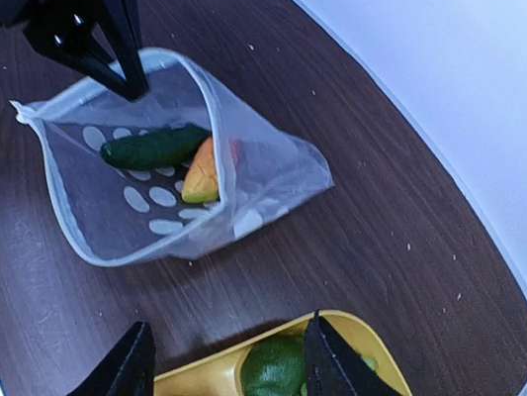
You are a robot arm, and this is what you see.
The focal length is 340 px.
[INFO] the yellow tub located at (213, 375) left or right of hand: left
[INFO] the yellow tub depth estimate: 30 cm
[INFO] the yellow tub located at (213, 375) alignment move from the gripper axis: left 2 cm, down 25 cm
